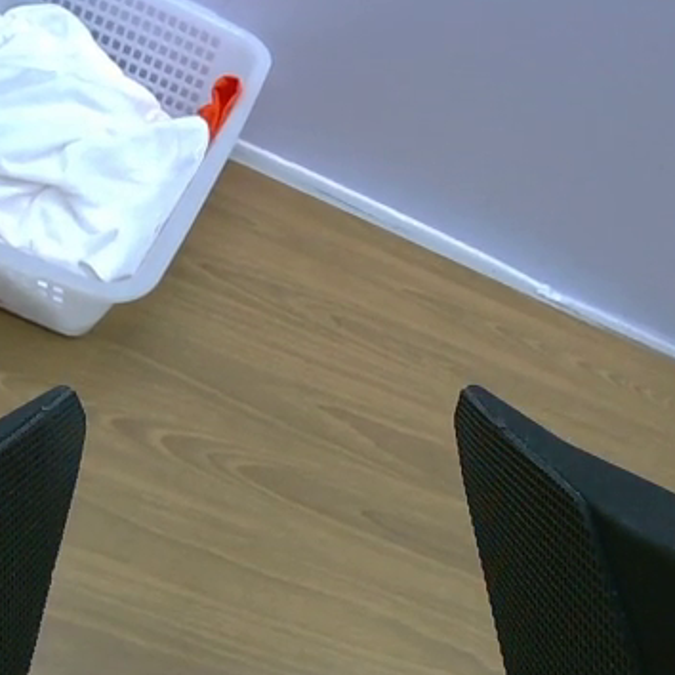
Prompt: how far ahead along the gripper direction is the white shirt seen at (16,132)
(in centimeters)
Response: 35.5cm.

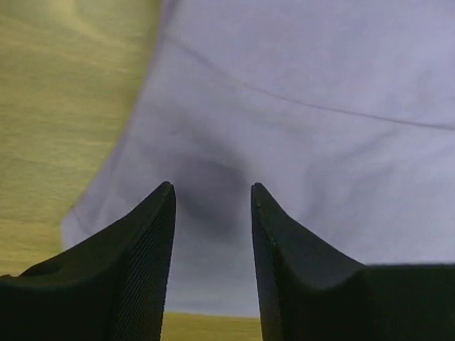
Prompt: how far ahead along the gripper direction is the cloth seen at (341,62)
(in centimeters)
Response: 4.0cm.

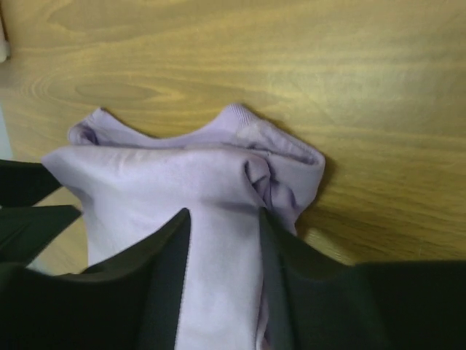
Prompt: how far ahead along the gripper direction is the lavender t-shirt seen at (145,175)
(in centimeters)
Response: 4.1cm.

